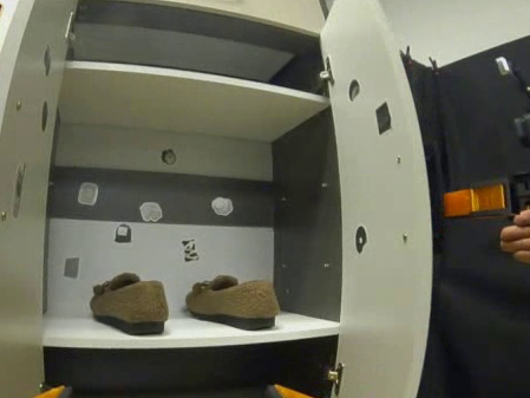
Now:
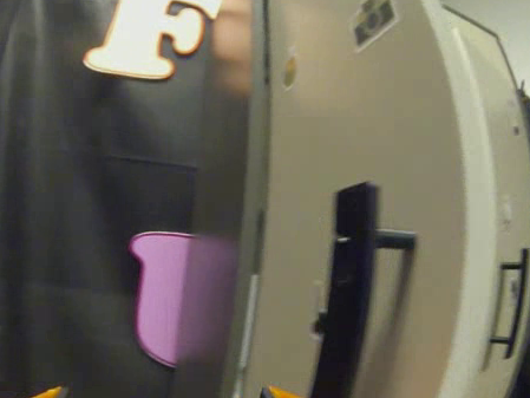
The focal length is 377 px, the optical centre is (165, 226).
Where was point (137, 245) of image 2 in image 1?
hidden
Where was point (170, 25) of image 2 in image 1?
hidden
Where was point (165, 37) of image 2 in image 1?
hidden
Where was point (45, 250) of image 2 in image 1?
out of view
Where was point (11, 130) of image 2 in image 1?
out of view
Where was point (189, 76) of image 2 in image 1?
hidden
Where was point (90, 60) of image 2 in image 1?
out of view
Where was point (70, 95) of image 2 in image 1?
out of view
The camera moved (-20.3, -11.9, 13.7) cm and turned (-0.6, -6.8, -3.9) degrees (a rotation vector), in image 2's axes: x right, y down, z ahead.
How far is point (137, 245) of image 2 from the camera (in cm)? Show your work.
Same point in image 1: hidden, so can't triangulate
Estimated depth ≈ 69.1 cm
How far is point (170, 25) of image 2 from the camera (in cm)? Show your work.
Same point in image 1: hidden, so can't triangulate
Estimated depth ≈ 70.4 cm
